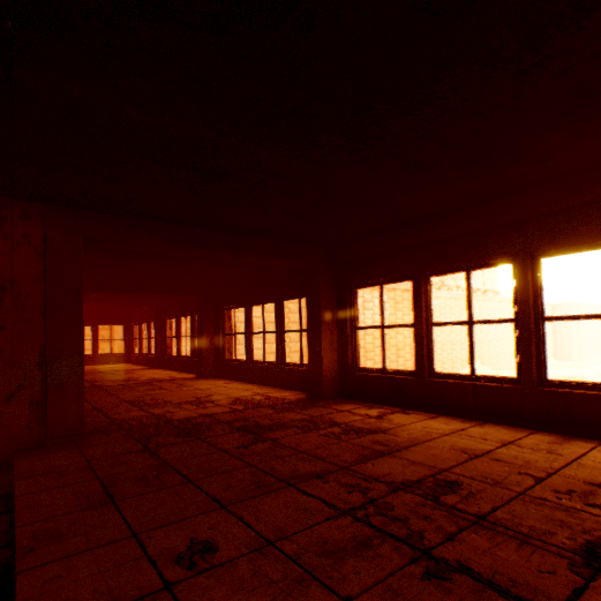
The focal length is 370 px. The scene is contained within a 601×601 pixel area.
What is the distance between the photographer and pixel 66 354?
13.1ft

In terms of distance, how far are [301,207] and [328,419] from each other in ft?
8.92

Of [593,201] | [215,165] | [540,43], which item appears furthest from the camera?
[593,201]

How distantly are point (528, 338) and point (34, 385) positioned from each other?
18.2ft

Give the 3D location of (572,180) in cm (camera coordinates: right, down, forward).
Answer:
(279, -122, 406)

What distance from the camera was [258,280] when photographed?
871 centimetres

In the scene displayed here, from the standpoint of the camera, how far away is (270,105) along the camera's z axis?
2.56m

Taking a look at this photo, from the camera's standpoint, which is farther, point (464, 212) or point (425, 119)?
point (464, 212)

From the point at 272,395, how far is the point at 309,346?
1.22 meters

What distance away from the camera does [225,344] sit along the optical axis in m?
10.4

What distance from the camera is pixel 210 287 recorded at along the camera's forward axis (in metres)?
10.6

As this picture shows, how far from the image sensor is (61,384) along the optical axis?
394cm

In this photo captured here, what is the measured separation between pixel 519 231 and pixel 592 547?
3.54m

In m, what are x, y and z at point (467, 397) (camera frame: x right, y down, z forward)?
(2.18, 1.28, 4.87)

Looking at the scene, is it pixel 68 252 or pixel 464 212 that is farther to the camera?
pixel 464 212

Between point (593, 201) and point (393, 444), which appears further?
point (593, 201)

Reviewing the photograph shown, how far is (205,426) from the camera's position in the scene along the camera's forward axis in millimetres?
4506

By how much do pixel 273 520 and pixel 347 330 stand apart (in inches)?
183

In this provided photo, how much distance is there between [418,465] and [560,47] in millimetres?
2915

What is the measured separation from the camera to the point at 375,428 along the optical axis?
14.0 ft

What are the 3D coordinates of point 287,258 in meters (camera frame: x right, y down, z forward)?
(-0.22, -0.66, 6.13)

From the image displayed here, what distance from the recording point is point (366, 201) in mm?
4434

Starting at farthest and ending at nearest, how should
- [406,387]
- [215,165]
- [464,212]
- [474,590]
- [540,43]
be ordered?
[406,387] > [464,212] > [215,165] > [540,43] > [474,590]
